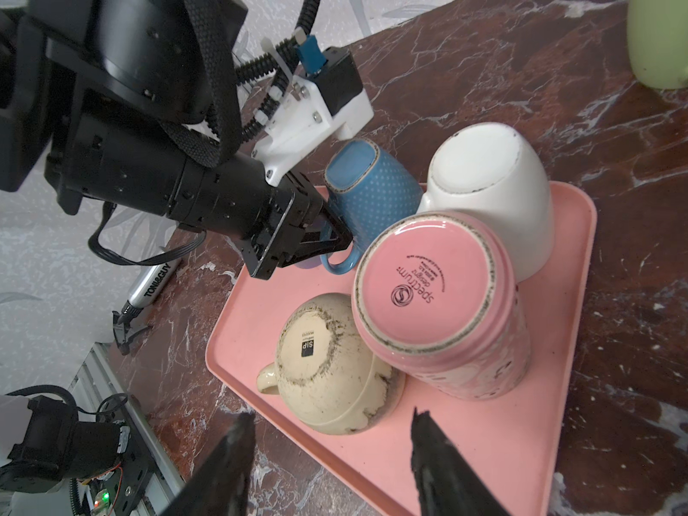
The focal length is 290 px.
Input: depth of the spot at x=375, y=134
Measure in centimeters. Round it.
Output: Close to 41 centimeters.
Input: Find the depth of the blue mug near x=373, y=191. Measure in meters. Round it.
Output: It's 0.24 meters away.
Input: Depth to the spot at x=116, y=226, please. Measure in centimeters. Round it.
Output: Close to 63 centimeters.
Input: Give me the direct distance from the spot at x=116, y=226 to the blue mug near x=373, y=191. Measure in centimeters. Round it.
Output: Roughly 67 centimeters.
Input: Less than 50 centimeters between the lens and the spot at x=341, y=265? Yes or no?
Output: yes
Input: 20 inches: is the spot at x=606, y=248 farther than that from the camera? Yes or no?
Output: no
